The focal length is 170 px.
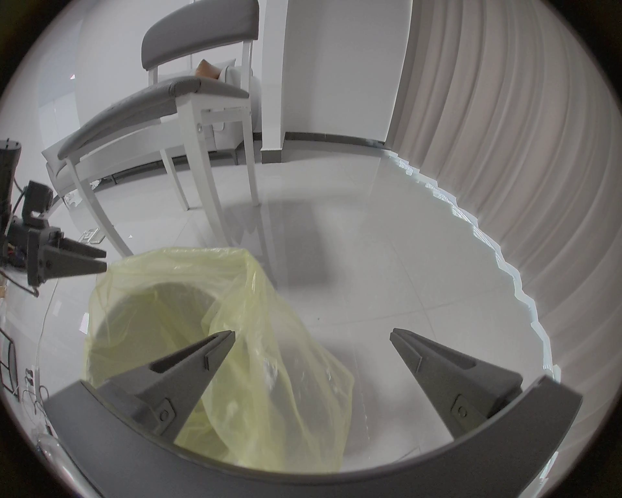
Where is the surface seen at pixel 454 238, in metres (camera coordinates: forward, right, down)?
(0.662, 0.696, -0.053)

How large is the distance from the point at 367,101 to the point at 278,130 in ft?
3.69

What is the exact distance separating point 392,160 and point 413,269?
1387mm

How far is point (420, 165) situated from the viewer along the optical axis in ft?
3.86

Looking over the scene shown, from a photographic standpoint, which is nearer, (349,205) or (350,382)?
(350,382)

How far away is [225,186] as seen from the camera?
0.80 m

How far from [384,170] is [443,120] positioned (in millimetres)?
600

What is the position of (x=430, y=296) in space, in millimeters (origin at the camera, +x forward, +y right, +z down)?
(443, 367, 143)

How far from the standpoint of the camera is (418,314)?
403 millimetres

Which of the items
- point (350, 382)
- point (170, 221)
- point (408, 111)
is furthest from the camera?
point (408, 111)

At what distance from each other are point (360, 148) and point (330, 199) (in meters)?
1.26

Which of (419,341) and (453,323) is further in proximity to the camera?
(453,323)

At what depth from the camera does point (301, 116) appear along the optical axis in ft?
4.54

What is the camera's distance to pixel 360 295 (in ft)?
1.43

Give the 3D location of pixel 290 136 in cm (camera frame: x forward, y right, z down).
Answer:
(151.8, -21.5, -116.3)

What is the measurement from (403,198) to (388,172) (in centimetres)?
41.5

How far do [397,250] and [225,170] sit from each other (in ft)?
3.51

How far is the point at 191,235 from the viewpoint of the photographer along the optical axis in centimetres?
54.2

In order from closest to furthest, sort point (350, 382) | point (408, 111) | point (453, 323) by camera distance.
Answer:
1. point (350, 382)
2. point (453, 323)
3. point (408, 111)

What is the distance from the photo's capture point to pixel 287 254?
0.52m

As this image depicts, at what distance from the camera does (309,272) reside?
1.569ft

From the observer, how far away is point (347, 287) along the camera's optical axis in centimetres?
45.3

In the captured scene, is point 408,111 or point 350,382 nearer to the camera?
point 350,382
